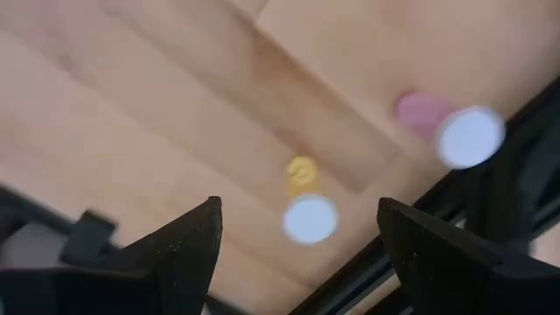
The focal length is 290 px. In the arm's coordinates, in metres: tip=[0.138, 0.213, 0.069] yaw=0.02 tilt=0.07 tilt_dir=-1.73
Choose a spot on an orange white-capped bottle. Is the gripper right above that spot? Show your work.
Orange white-capped bottle: at (308, 210)
Going straight down, the gripper lands at: (296, 131)
Offset right in the image ≈ 0.003 m
Offset up in the image ≈ -0.016 m
Image right, in the arm's axes = (cos(yaw), sin(yaw)) = (cos(0.02), sin(0.02)) = (1.000, 0.020)
Image up, in the arm's axes = (-sin(yaw), cos(yaw)) = (-0.020, 1.000)
Move = offset right · image right + offset up · image up = 0.003 · (1.000, 0.020) + (-0.016) · (-0.020, 1.000) = (0.003, -0.016) m
Goal = tip + move = (0.138, 0.213) + (0.003, -0.016) = (0.141, 0.197) m
Length of the move = √(0.003² + (-0.016)²) = 0.016 m
Lined up (within 0.02 m)? 0.016 < 0.02, so yes
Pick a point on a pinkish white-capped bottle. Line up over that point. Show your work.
Pinkish white-capped bottle: at (463, 131)
Going straight down, the gripper lands at: (296, 131)
Offset right in the image ≈ 0.067 m
Offset up in the image ≈ 0.023 m
Image right, in the arm's axes = (cos(yaw), sin(yaw)) = (cos(0.02), sin(0.02)) = (1.000, 0.020)
Image up, in the arm's axes = (-sin(yaw), cos(yaw)) = (-0.020, 1.000)
Move = offset right · image right + offset up · image up = 0.067 · (1.000, 0.020) + 0.023 · (-0.020, 1.000) = (0.067, 0.024) m
Goal = tip + move = (0.138, 0.213) + (0.067, 0.024) = (0.205, 0.237) m
Length of the move = √(0.067² + 0.024²) = 0.071 m
Lined up already (within 0.02 m)? 0.071 ≥ 0.02, so no
